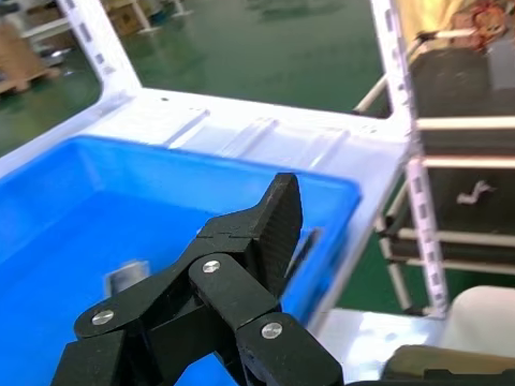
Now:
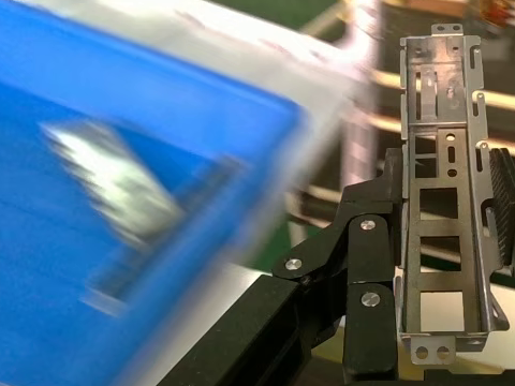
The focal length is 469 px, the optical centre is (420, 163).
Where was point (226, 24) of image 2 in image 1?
[299, 119]
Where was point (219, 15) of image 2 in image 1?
[292, 113]
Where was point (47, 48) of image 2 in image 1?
[185, 174]
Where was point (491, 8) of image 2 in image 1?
out of view
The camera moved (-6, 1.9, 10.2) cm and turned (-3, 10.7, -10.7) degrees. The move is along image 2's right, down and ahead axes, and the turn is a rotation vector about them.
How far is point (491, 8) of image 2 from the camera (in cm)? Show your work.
Match in image 1: out of view, so can't triangulate
Depth by eye: about 123.7 cm
